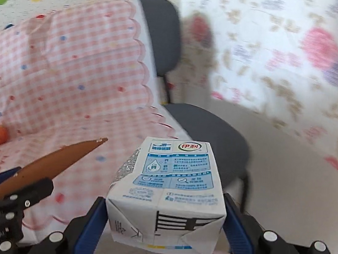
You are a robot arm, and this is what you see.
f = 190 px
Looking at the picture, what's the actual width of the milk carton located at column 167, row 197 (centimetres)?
Approximately 6.7 cm.
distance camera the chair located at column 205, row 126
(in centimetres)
Approximately 39.2 cm.
